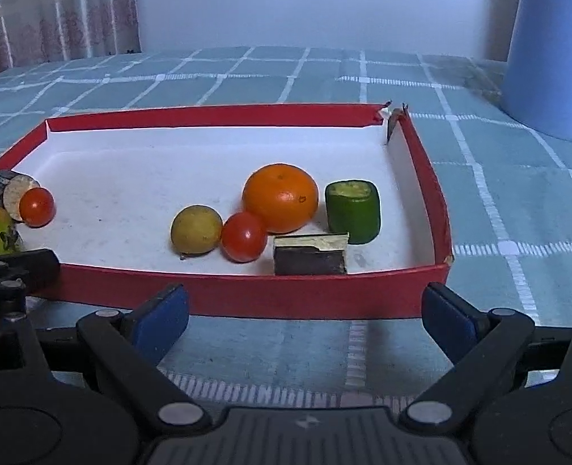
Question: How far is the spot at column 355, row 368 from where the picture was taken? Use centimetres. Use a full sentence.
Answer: Seen from the camera, the spot at column 355, row 368 lies at a depth of 17.8 centimetres.

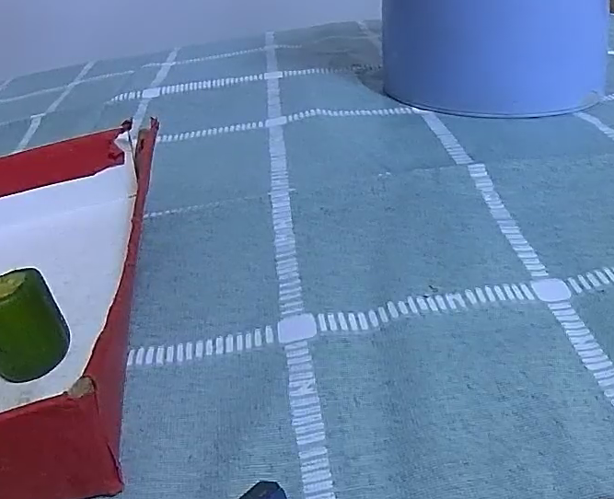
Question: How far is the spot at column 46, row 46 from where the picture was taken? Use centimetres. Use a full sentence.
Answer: Seen from the camera, the spot at column 46, row 46 lies at a depth of 114.9 centimetres.

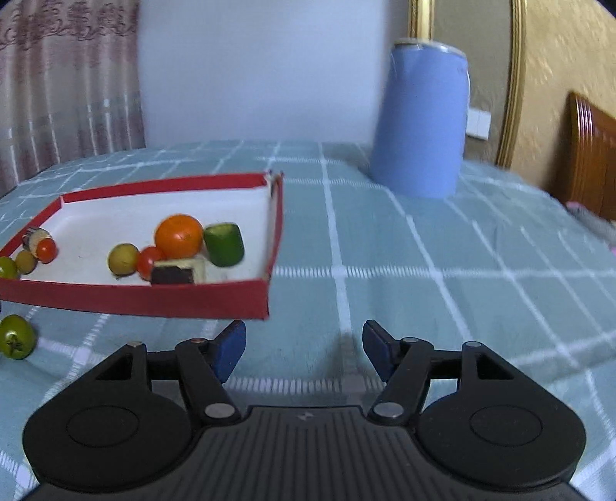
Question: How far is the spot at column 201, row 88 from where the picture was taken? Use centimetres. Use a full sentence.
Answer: Seen from the camera, the spot at column 201, row 88 lies at a depth of 102.7 centimetres.

